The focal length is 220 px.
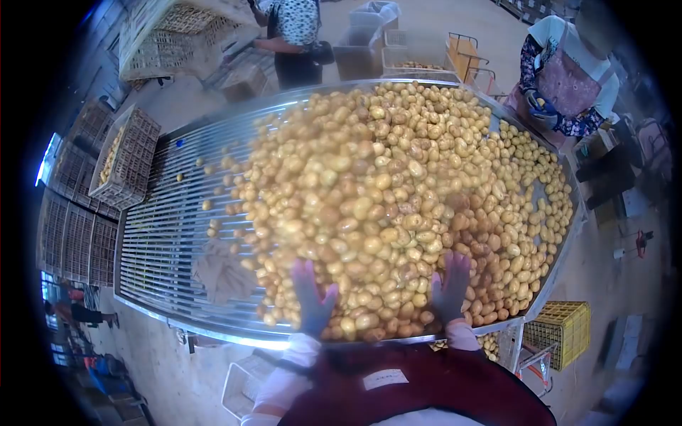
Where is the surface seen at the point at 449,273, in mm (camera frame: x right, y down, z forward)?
(239, 136, 493)

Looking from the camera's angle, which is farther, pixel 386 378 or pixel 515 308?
pixel 515 308

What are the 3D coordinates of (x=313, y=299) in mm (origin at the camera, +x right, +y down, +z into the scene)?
(-88, 179, 456)

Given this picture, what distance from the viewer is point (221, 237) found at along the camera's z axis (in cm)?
65.6

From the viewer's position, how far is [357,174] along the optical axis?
512mm

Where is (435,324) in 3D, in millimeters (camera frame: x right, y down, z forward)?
(222, 287, 512)

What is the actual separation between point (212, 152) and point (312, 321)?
0.797m

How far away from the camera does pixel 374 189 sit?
0.495 metres

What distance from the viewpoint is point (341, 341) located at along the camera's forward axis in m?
0.520

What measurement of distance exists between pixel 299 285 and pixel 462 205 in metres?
0.466

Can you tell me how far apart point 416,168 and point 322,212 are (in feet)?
0.838

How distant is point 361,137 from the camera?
514 millimetres

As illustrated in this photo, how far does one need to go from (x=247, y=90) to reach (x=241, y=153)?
1.228 m

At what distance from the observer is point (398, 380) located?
9.72 inches

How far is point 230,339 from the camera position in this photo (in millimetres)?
522

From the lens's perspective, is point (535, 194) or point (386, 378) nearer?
point (386, 378)

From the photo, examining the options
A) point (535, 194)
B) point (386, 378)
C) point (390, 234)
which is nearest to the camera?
point (386, 378)

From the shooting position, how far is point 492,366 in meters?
0.217

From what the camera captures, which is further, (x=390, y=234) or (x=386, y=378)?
(x=390, y=234)

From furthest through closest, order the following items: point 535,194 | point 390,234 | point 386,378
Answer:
point 535,194, point 390,234, point 386,378

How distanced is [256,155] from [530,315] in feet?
3.554

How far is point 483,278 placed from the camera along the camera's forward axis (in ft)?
1.691

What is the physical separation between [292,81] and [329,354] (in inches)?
49.35
